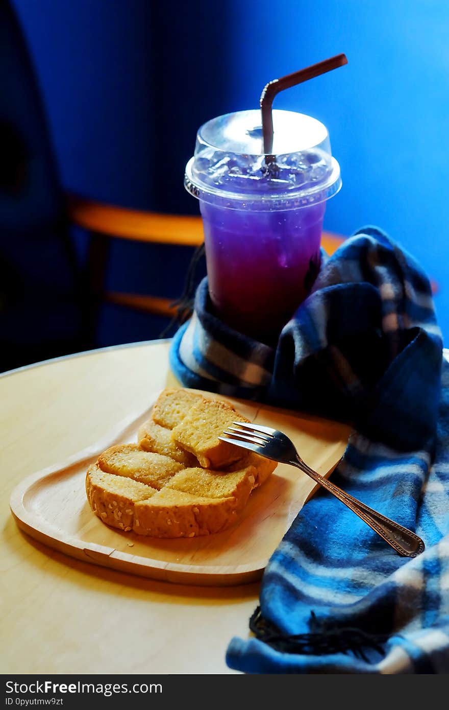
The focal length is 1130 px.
<question>To grasp the bread slice with sesame seeds at (175, 471), what opening width is needed?
[A] 11.2cm [B] 35.9cm [C] 20.0cm [D] 64.2cm</question>
<answer>[A]</answer>
<question>would the plastic cup at (261, 214) be more than 5.8cm across
[A] Yes [B] No</question>
<answer>[A]</answer>
<question>The bread slice with sesame seeds at (175, 471) and the clear plastic dome lid at (258, 173): distance?
[A] 11.1cm [B] 20.0cm [C] 6.1cm</question>
<answer>[B]</answer>
<question>Report the depth value at the bread slice with sesame seeds at (175, 471).
[A] 96.4cm [B] 67.5cm [C] 47.3cm</question>
<answer>[B]</answer>
